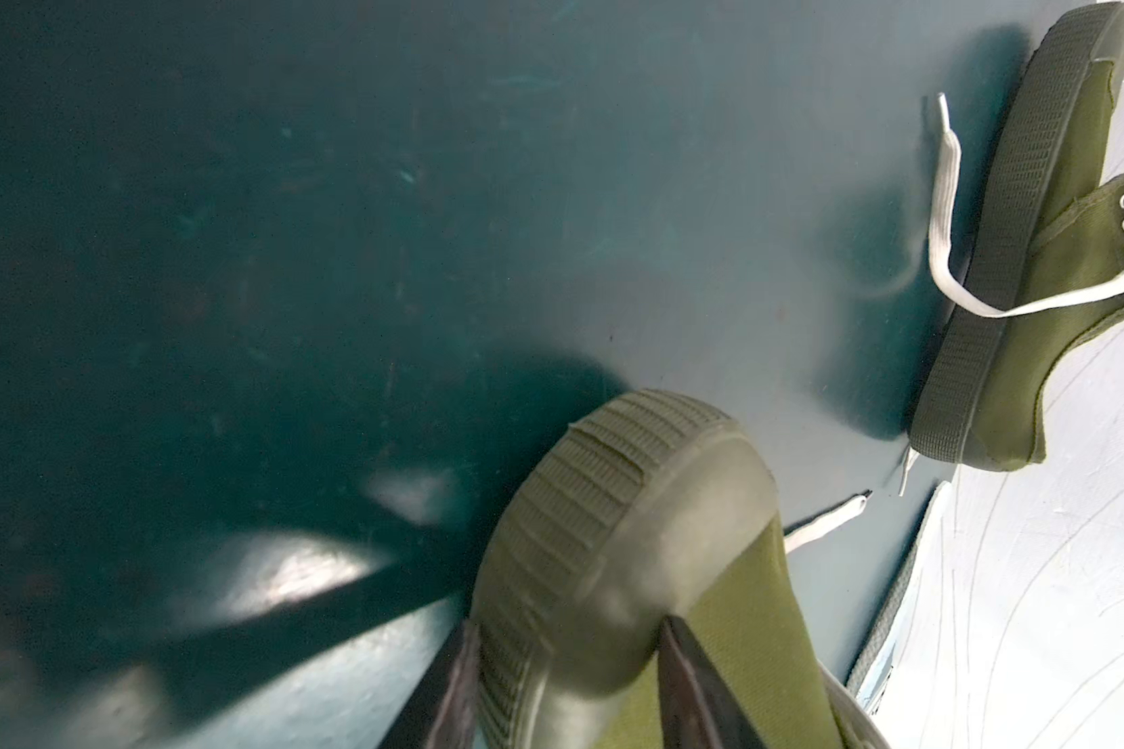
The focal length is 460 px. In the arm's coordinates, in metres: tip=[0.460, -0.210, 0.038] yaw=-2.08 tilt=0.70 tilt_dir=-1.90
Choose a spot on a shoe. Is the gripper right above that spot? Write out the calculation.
Shoe: at (1081, 252)
Going straight down, the gripper lands at: (567, 651)
Gap right in the picture ~ 0.318 m
Gap up in the picture ~ 0.062 m
Picture right, in the arm's axes = (cos(yaw), sin(yaw)) = (cos(-2.08), sin(-2.08)) = (-0.487, -0.873)
Picture up, in the arm's axes = (-sin(yaw), cos(yaw)) = (0.873, -0.487)
Move = gap right * picture right + gap up * picture up = 0.318 * (-0.487, -0.873) + 0.062 * (0.873, -0.487) = (-0.101, -0.308) m
Goal = tip + move = (0.460, -0.210) + (-0.101, -0.308) = (0.359, -0.518) m
Distance to move = sqrt((-0.101)**2 + (-0.308)**2) = 0.324 m
Lined up (within 0.02 m)? 0.324 >= 0.02, so no
